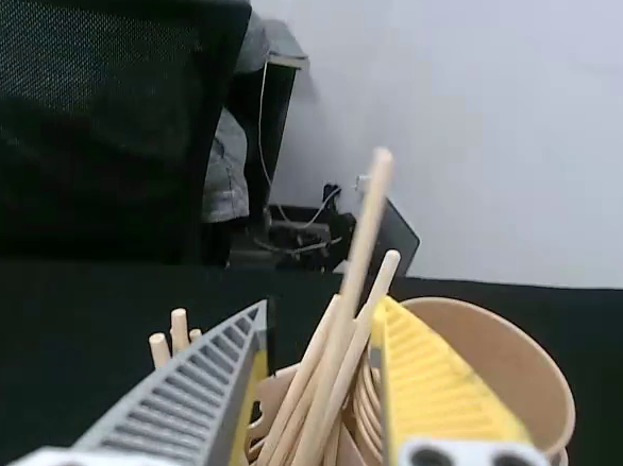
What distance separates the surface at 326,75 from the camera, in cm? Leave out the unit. 147.0
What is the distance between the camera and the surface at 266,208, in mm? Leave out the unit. 1659
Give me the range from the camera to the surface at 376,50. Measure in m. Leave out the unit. 1.408
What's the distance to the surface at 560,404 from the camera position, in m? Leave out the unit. 0.182
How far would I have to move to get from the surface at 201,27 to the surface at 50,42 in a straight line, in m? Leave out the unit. 0.175
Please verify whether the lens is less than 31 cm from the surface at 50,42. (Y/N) N
